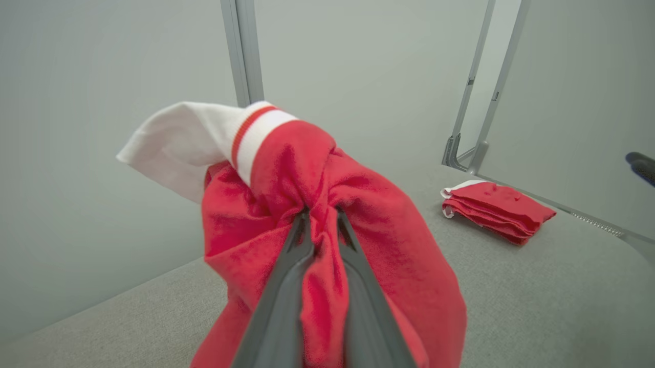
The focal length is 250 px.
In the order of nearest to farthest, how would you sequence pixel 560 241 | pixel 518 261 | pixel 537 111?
pixel 518 261 → pixel 560 241 → pixel 537 111

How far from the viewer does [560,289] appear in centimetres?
33.3

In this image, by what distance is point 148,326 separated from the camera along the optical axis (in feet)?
0.96

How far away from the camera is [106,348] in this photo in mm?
270

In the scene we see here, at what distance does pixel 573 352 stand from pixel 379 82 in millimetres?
763

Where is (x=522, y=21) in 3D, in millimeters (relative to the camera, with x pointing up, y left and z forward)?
(610, -684, 836)

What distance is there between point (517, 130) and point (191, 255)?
3.951 ft

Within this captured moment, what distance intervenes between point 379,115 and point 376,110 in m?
0.02

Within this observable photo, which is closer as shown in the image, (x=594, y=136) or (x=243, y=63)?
(x=243, y=63)

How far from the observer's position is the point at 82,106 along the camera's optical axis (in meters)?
0.40

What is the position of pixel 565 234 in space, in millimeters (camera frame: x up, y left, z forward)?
(-70, -425, 431)

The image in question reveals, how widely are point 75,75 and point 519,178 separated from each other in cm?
133.5

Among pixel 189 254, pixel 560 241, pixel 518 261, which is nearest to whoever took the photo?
pixel 518 261

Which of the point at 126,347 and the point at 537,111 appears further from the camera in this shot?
the point at 537,111

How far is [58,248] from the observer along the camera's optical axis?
1.498 ft

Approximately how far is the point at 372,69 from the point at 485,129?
63.9cm

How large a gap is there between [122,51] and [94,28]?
0.150 feet

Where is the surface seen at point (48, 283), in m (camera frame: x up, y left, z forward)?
(-0.178, 0.558, 0.468)

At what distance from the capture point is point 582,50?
708mm

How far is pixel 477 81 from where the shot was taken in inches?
41.70

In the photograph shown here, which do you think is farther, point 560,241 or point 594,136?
point 594,136

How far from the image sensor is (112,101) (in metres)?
0.42

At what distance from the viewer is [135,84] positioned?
43.2cm
